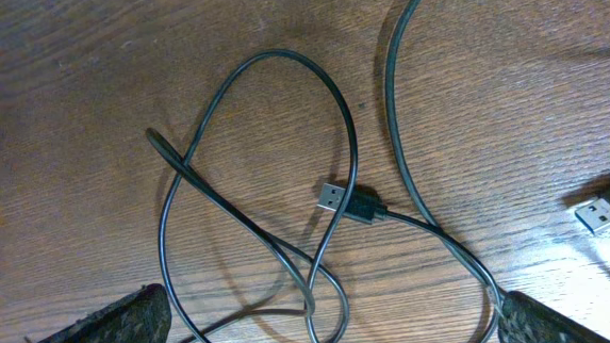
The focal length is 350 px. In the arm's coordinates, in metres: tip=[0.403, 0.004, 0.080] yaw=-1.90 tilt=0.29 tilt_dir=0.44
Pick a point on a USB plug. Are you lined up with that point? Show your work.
USB plug: pixel (339, 195)
Going straight down, the gripper lands at: (371, 214)
Offset right in the image ≈ -0.017 m
Offset up in the image ≈ 0.008 m
Image right, in the arm's axes = (cos(yaw), sin(yaw)) = (cos(-1.90), sin(-1.90)) = (-0.323, -0.946)
Image up, in the arm's axes = (-sin(yaw), cos(yaw)) = (0.946, -0.323)
Move = offset right × image right + offset up × image up = -0.017 × (-0.323, -0.946) + 0.008 × (0.946, -0.323) = (0.013, 0.013) m
New position = tip + move = (0.403, 0.004) + (0.013, 0.013) = (0.416, 0.017) m
Distance to move = √(0.013² + 0.013²) = 0.018 m
Lined up (within 0.02 m)? 0.018 < 0.02, so yes
